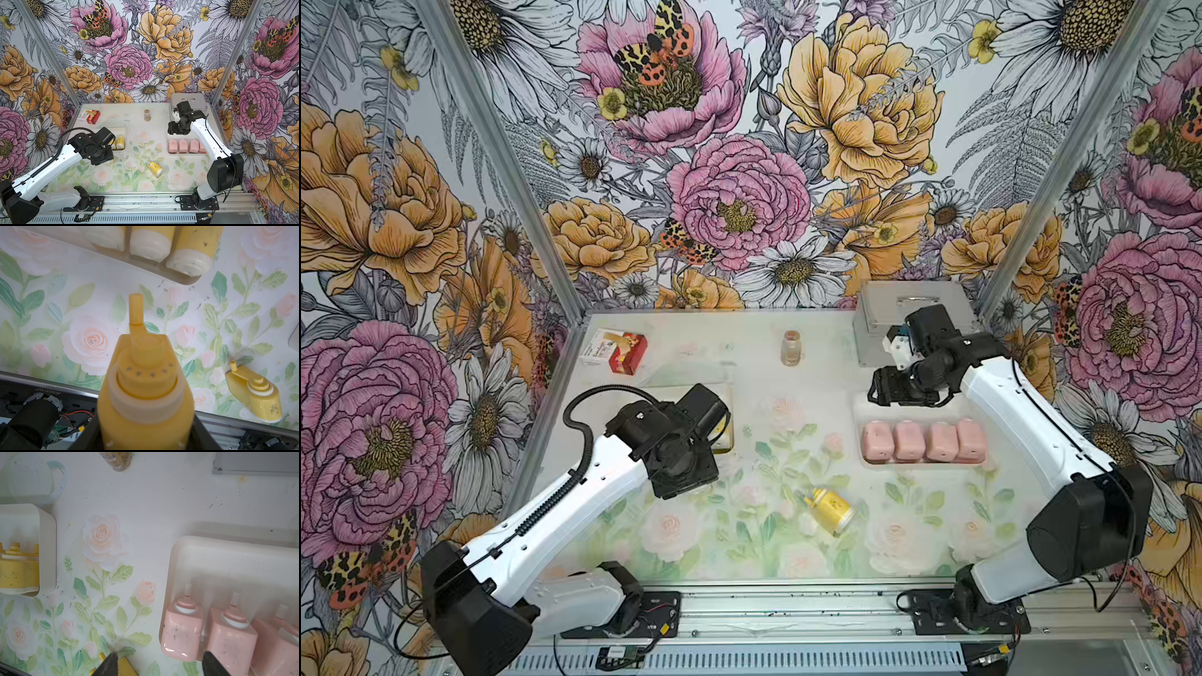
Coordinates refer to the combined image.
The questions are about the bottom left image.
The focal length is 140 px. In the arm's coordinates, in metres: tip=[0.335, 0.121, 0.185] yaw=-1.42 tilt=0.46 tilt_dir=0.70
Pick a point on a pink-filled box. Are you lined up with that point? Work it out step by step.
Pink-filled box: at (243, 553)
Spot straight below the gripper: (178, 613)
Gap right in the picture ≈ 0.099 m
Gap up in the picture ≈ 0.081 m
Picture right, in the arm's axes = (cos(yaw), sin(yaw)) = (cos(-1.42), sin(-1.42)) = (0.150, -0.989)
Picture up, in the arm's axes = (-sin(yaw), cos(yaw)) = (0.989, 0.150)
Move = gap right * picture right + gap up * picture up = 0.099 * (0.150, -0.989) + 0.081 * (0.989, 0.150) = (0.095, -0.086) m
Goal = tip + move = (0.335, 0.121) + (0.095, -0.086) = (0.430, 0.035) m
Distance to move = sqrt(0.095^2 + (-0.086)^2) = 0.128 m
Lined up (within 0.02 m)? 0.128 >= 0.02, so no
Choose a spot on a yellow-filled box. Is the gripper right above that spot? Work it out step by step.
Yellow-filled box: at (47, 547)
Spot straight below the gripper: (178, 613)
Gap right in the picture ≈ -0.298 m
Gap up in the picture ≈ 0.100 m
Picture right, in the arm's axes = (cos(yaw), sin(yaw)) = (cos(-1.42), sin(-1.42)) = (0.150, -0.989)
Picture up, in the arm's axes = (-sin(yaw), cos(yaw)) = (0.989, 0.150)
Move = gap right * picture right + gap up * picture up = -0.298 * (0.150, -0.989) + 0.100 * (0.989, 0.150) = (0.054, 0.310) m
Goal = tip + move = (0.335, 0.121) + (0.054, 0.310) = (0.389, 0.431) m
Distance to move = sqrt(0.054^2 + 0.310^2) = 0.315 m
Lined up (within 0.02 m)? 0.315 >= 0.02, so no
